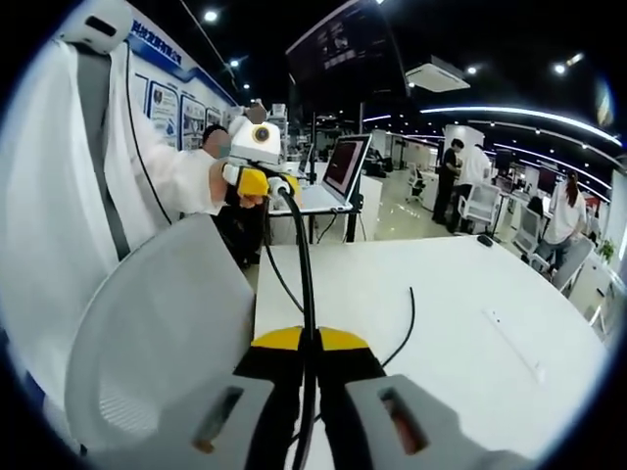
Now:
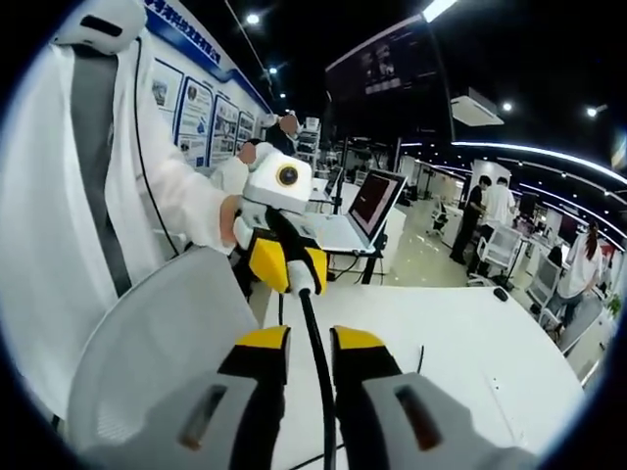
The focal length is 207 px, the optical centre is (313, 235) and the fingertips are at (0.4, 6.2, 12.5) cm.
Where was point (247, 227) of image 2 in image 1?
[234, 167]
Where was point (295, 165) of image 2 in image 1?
[266, 126]
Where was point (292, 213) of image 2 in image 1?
[268, 164]
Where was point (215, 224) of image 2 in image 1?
[204, 188]
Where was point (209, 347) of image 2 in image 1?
[211, 320]
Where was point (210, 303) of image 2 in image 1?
[205, 268]
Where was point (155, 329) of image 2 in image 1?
[155, 296]
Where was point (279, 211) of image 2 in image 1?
[258, 163]
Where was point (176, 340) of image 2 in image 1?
[177, 305]
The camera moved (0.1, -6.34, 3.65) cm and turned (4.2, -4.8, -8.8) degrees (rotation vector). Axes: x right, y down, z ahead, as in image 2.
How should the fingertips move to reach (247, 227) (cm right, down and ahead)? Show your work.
In image 1: (234, 167)
Lens distortion: too large to triangulate
Depth by eye: about 18.3 cm
Right of the camera: about -6.1 cm
Down from the camera: about -0.7 cm
Offset = (right, down, depth) - fingertips = (-6.1, -0.7, 18.3) - (0.4, 6.2, 12.5) = (-6.5, -6.9, 5.8) cm
Between the fingers? no
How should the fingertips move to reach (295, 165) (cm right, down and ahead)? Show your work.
In image 1: (266, 126)
Lens distortion: too large to triangulate
Depth by eye: about 24.2 cm
Right of the camera: about -2.2 cm
Down from the camera: about -8.5 cm
Offset = (right, down, depth) - fingertips = (-2.2, -8.5, 24.2) - (0.4, 6.2, 12.5) = (-2.6, -14.7, 11.7) cm
Between the fingers? no
